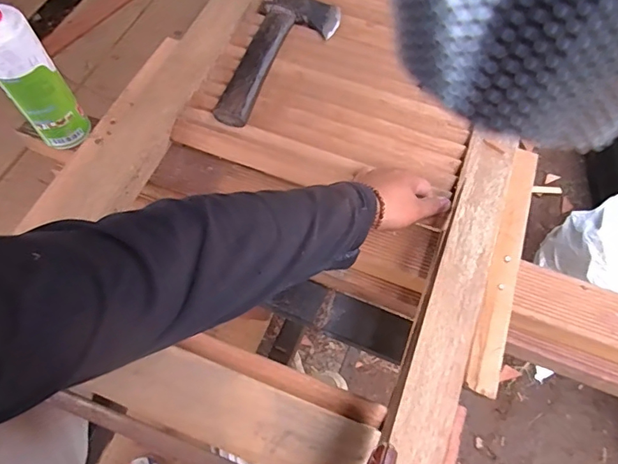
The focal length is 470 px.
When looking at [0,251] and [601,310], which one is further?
[601,310]

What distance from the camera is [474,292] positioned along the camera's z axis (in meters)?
0.512

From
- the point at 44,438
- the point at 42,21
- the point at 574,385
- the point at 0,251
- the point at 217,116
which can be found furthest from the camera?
the point at 42,21

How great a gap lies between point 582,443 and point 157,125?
5.297 ft

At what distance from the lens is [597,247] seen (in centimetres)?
131.2

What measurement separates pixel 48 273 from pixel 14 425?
0.355 meters

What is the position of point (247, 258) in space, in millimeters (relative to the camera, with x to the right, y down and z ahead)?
(-46, 20, 351)

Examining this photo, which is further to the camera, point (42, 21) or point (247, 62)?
point (42, 21)

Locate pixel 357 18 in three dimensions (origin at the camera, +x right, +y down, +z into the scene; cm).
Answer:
(7.6, -33.3, 72.3)

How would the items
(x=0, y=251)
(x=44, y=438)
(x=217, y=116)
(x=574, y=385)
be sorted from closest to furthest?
(x=0, y=251)
(x=44, y=438)
(x=217, y=116)
(x=574, y=385)

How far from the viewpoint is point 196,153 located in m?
0.628

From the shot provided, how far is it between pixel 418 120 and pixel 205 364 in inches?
16.44

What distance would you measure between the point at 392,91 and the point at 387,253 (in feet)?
0.823

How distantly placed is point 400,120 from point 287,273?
34.5cm

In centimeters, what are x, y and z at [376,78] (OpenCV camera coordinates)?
(9.9, -22.4, 67.5)

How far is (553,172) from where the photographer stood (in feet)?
6.513

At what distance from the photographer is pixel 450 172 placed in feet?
1.951

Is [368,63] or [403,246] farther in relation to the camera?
[368,63]

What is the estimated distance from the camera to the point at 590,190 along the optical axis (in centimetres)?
196.5

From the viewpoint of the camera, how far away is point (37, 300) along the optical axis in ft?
0.748

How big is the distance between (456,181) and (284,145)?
0.228m

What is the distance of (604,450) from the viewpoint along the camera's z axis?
148.6 centimetres

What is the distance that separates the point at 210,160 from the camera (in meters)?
0.625
